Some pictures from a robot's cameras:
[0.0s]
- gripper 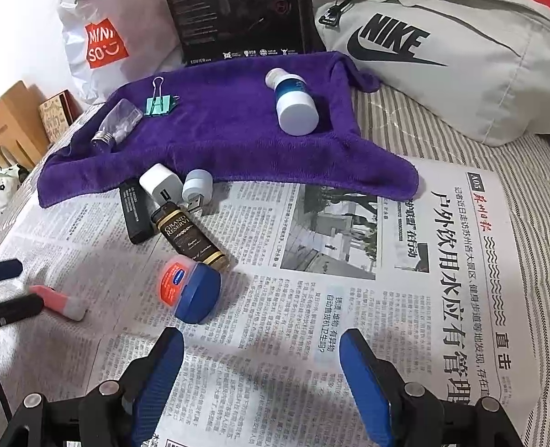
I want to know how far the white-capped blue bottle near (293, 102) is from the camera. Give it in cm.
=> 23.1
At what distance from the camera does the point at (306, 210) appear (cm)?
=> 20.3
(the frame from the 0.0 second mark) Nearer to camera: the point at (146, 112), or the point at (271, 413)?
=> point at (271, 413)
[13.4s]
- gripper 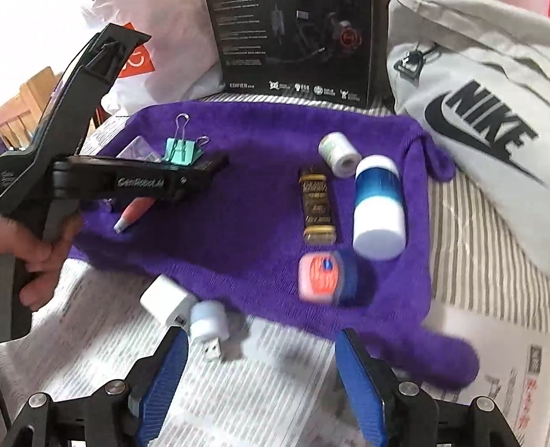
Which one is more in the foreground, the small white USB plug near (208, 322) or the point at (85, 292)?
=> small white USB plug near (208, 322)
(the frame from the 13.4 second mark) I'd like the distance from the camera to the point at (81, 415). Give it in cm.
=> 5.4
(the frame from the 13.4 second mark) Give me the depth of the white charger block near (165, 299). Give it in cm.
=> 15.9
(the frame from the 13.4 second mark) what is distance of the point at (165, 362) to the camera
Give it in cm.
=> 8.2
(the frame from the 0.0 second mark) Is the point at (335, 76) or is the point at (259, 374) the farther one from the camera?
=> point at (335, 76)
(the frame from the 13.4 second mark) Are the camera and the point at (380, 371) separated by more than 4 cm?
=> yes
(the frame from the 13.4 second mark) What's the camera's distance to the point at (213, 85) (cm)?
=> 39.2
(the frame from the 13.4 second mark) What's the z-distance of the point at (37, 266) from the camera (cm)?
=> 13.2
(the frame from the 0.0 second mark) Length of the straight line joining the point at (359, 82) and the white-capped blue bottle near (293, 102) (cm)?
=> 13.6
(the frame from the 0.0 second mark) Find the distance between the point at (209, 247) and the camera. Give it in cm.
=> 18.1
